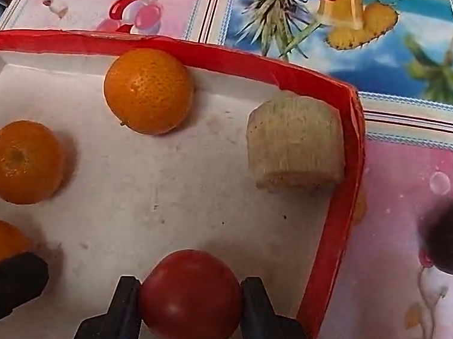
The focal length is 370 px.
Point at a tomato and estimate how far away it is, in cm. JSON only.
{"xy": [189, 300], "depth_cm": 10.4}
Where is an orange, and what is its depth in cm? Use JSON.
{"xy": [26, 155], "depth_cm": 13.6}
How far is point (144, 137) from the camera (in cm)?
15.8
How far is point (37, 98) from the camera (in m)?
0.18
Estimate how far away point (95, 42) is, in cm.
15.0
